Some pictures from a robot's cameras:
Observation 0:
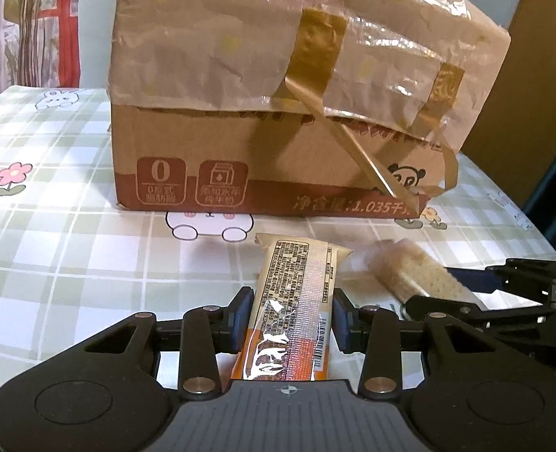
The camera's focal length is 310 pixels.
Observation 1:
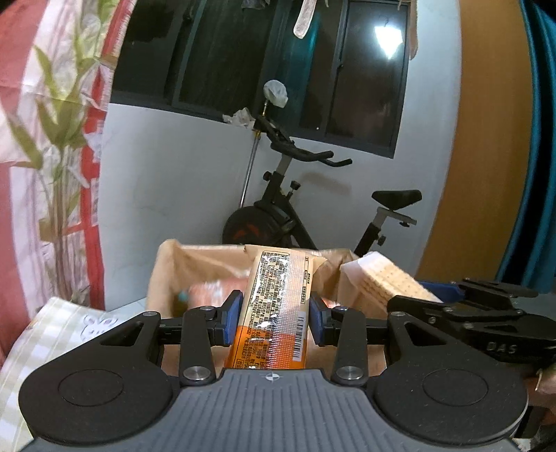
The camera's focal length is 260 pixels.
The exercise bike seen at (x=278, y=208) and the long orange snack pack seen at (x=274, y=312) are 1.29m apart.
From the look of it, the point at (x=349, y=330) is 0.08m from the camera.
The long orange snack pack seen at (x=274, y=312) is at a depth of 0.13m.
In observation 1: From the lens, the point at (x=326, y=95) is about 1.56m away.
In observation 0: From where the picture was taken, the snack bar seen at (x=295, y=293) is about 0.13m away.
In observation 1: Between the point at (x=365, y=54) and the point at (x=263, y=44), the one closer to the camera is the point at (x=365, y=54).
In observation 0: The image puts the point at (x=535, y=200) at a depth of 0.64m.
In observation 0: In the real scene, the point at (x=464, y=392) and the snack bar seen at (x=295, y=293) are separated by 0.08m, point to point.
